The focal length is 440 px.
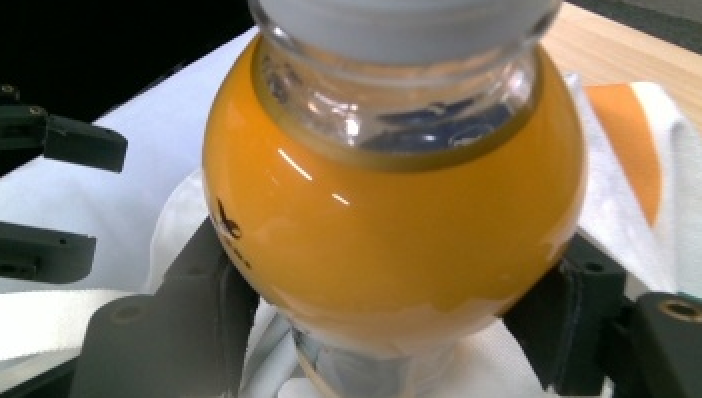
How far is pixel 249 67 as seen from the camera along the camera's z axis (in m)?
0.064

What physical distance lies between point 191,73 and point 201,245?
0.346 metres

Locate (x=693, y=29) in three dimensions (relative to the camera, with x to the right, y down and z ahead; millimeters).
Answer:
(917, -457, 1201)

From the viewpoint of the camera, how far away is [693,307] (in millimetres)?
67

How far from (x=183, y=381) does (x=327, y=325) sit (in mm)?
27

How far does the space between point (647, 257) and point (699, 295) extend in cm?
5.9

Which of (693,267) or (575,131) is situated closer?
(575,131)

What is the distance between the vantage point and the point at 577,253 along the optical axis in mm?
76

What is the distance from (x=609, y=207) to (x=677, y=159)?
5.6 cm

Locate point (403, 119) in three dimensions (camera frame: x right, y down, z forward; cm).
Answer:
(0.6, -1.0, 5.4)

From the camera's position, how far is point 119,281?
0.921ft

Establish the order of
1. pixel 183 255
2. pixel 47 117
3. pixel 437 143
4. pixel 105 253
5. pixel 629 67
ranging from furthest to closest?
pixel 629 67, pixel 105 253, pixel 47 117, pixel 183 255, pixel 437 143

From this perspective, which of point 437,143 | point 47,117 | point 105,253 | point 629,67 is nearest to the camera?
point 437,143

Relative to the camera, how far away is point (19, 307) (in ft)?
0.466

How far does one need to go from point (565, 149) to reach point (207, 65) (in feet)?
1.237

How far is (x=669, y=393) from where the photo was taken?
0.182 feet

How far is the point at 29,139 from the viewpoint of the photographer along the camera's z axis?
0.214m

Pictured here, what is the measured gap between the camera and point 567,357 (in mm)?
75

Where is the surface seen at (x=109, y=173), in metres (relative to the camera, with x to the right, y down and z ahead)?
(-0.192, -0.021, 0.336)

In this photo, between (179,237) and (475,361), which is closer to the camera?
(475,361)

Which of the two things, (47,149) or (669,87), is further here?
(669,87)

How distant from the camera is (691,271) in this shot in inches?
7.36

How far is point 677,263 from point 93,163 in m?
0.286
